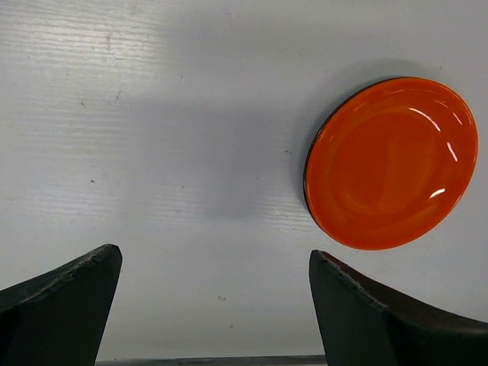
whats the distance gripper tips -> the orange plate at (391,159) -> 8.9 inches
